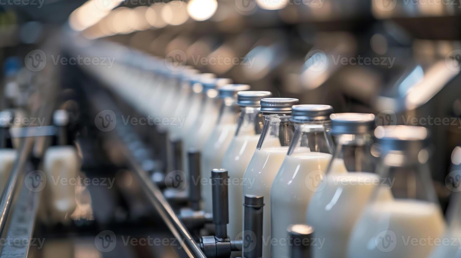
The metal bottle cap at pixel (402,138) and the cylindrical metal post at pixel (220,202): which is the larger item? cylindrical metal post
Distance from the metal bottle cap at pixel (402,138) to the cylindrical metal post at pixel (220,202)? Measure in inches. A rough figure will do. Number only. 11
